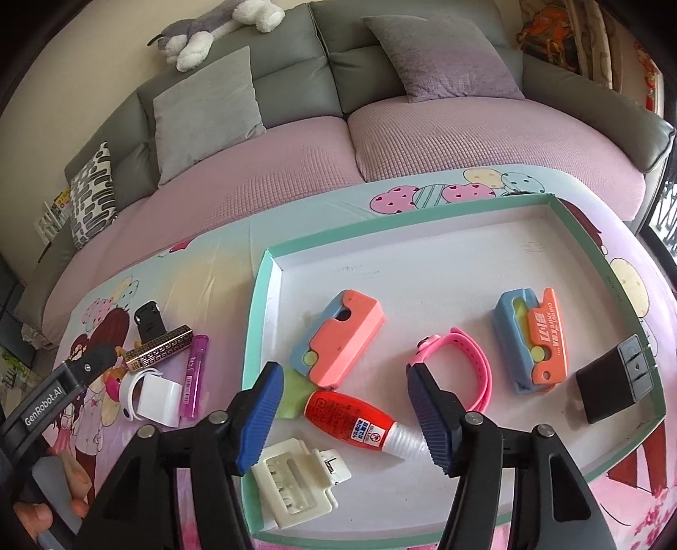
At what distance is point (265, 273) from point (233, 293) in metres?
0.06

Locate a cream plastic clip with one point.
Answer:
(296, 482)

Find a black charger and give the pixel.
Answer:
[614, 385]

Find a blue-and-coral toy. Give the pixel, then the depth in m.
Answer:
(339, 339), 0.168 m

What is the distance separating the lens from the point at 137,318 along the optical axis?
0.762ft

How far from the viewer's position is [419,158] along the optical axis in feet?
1.19

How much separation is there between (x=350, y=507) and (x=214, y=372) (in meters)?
0.16

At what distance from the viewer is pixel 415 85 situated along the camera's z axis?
0.50 meters

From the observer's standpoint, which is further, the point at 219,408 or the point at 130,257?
the point at 130,257

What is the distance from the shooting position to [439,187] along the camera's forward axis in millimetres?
272

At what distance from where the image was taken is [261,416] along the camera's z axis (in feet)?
0.27

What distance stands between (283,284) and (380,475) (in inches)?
7.07

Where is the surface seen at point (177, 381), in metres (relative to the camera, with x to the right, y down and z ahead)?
(-0.163, 0.081, 0.209)

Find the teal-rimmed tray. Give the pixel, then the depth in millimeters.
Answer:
(258,296), 205 millimeters

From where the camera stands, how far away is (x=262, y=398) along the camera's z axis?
0.284ft

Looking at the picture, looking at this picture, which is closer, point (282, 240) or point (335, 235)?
point (335, 235)

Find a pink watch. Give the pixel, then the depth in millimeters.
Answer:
(466,360), 155 millimeters

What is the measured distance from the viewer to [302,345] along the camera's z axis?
17.7cm

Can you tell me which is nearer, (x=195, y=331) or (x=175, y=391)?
(x=175, y=391)

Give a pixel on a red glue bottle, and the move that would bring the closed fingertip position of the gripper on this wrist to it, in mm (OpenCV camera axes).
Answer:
(356,417), offset (6, 30, 7)

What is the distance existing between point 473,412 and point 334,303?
0.423 feet

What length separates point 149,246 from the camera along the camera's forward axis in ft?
1.39

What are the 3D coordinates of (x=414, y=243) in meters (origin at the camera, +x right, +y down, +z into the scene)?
(0.065, -0.050, 0.225)
